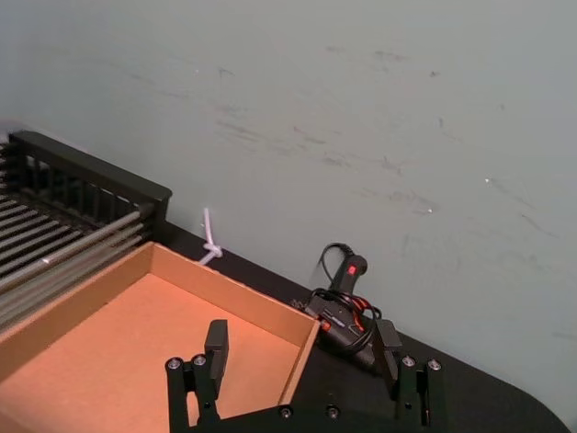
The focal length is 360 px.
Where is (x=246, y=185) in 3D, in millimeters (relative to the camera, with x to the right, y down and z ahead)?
(-53, -40, 460)

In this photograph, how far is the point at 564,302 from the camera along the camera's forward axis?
0.379 m

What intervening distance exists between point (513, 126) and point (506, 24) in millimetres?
90

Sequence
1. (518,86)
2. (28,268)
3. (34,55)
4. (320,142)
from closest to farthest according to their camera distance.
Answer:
(28,268)
(518,86)
(320,142)
(34,55)

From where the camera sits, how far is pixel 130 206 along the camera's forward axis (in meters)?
0.398

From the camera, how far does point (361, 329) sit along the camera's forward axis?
1.255 ft

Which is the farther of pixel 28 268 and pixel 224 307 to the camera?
pixel 224 307

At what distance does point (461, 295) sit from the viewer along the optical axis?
41.4 cm

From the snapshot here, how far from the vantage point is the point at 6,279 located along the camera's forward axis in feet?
0.799

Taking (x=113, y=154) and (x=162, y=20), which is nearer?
(x=162, y=20)

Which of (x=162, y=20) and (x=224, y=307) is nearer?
(x=224, y=307)

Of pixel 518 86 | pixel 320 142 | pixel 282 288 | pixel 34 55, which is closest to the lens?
pixel 518 86

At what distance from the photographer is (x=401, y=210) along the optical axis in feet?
1.331

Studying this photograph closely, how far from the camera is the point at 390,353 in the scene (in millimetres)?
160

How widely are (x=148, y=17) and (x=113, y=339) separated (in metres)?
0.364

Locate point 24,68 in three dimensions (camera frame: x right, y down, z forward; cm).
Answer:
(-38.2, -21.4, 52.2)

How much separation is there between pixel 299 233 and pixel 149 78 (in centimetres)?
27.2

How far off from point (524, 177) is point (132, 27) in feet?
1.551

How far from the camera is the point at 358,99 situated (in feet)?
1.257

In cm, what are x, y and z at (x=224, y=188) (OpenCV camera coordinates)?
(-8.3, -3.6, 47.2)

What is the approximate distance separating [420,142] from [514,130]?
0.280 ft

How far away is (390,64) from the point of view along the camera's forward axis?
36.2 cm

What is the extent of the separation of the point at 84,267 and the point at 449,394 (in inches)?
15.00
